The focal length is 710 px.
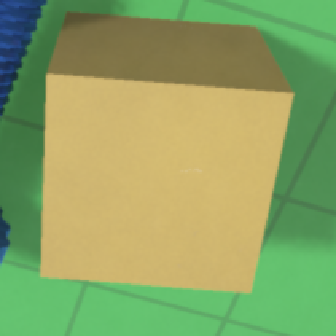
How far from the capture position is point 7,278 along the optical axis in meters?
0.22

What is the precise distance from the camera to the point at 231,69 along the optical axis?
0.503 feet

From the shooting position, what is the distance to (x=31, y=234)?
0.696 feet

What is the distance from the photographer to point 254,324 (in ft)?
0.76

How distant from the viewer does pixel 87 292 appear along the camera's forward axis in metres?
0.22

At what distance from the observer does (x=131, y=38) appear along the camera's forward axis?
0.17 meters

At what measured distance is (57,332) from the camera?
0.23m
